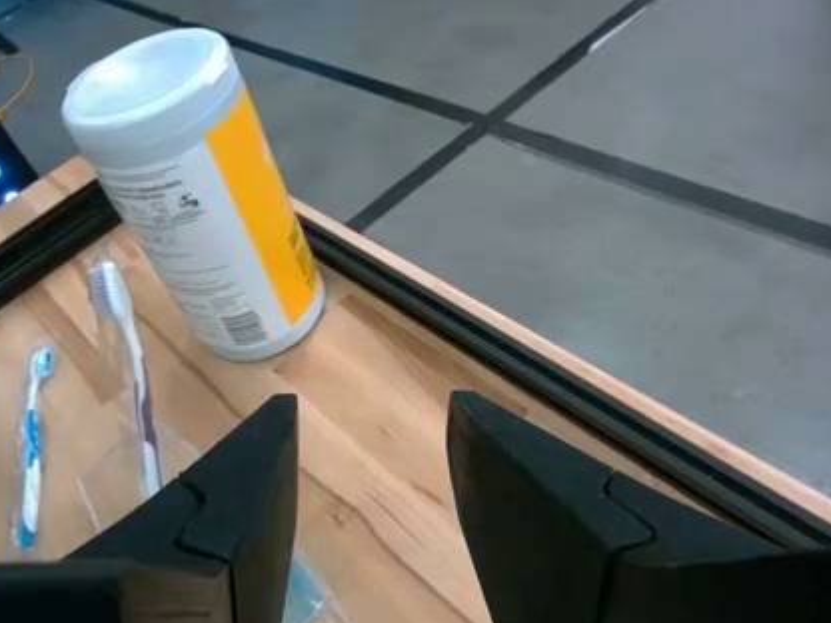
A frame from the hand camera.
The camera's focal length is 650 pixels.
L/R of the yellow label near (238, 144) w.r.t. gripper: left
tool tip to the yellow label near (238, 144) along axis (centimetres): 29.3
